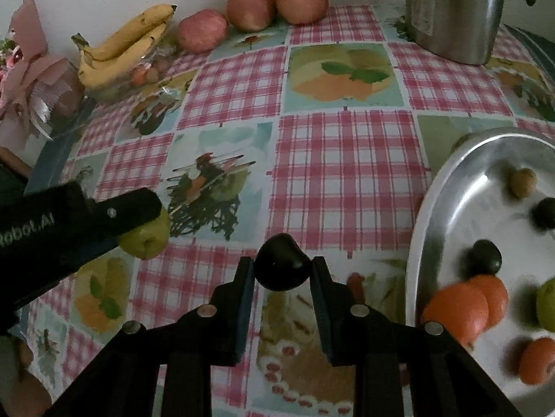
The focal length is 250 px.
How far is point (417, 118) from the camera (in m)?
0.184
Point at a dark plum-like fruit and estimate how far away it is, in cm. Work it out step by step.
Position in the image: (280, 262)
Edge pixels: (262, 244), (297, 286)
Span in pixels = √((297 − 262)² + (286 − 244)²) = 55 px
Physical span ≈ 2.6 cm
Distance from the camera = focal length × physical span / span in pixels = 250 × 2.6 / 55 = 11.8 cm
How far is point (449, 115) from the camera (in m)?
0.176
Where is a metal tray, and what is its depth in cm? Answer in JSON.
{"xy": [435, 205], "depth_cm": 12.7}
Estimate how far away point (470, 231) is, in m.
0.137
